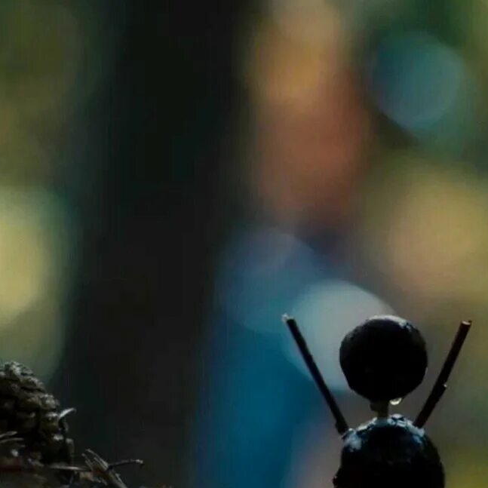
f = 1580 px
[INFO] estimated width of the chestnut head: 23 millimetres
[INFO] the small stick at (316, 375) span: 35 millimetres
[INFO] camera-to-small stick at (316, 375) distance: 426 millimetres
